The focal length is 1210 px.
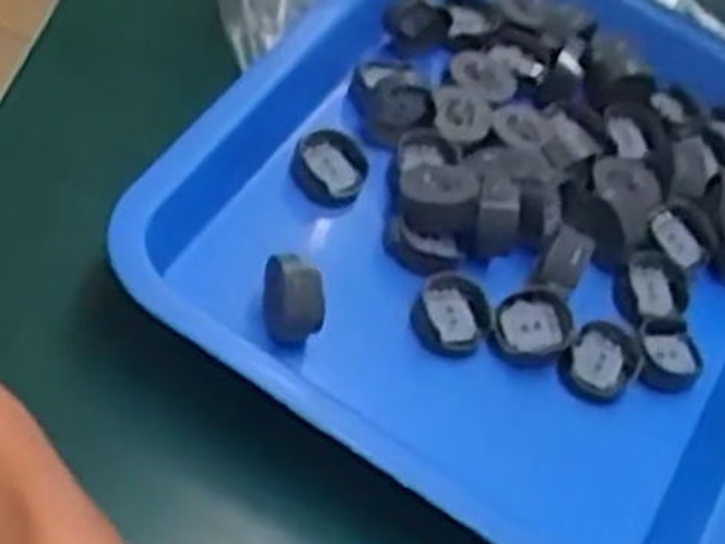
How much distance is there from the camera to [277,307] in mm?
406

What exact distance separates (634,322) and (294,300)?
0.134 metres

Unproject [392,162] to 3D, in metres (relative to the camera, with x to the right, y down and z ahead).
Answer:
(0.010, -0.043, 0.481)

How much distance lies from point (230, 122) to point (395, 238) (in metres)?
0.075

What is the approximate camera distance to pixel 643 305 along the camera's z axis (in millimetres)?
463

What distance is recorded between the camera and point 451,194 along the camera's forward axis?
44.4cm

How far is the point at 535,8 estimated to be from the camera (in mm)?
524

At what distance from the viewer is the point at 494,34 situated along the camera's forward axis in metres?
0.523

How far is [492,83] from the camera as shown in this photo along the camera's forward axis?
0.504m

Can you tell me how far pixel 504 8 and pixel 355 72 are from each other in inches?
3.26

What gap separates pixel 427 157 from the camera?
46.7 cm

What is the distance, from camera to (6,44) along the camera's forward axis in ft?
4.636

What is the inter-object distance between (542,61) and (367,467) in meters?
0.219

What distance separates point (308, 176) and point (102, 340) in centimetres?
9.8

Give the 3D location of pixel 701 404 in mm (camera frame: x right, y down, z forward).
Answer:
(118, 47, 440)

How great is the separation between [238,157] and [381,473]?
0.469ft

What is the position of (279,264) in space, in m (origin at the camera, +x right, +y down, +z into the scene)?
(-0.028, -0.002, 0.400)

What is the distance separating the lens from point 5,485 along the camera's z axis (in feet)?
0.950
